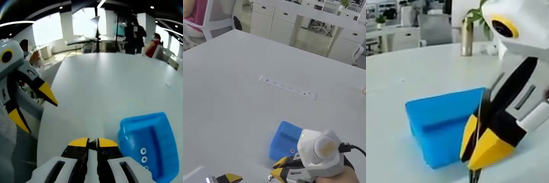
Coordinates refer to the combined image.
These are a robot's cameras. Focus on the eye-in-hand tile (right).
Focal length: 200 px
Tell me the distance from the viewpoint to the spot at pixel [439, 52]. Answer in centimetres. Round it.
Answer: 100 centimetres.
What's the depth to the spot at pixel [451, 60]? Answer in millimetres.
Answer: 839 millimetres.
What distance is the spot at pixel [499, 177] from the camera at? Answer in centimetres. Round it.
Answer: 24 centimetres.
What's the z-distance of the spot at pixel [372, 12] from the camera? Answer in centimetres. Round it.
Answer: 459 centimetres.
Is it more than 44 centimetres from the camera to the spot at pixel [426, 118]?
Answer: Nope.
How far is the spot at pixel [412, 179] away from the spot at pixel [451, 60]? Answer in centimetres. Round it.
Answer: 65 centimetres.
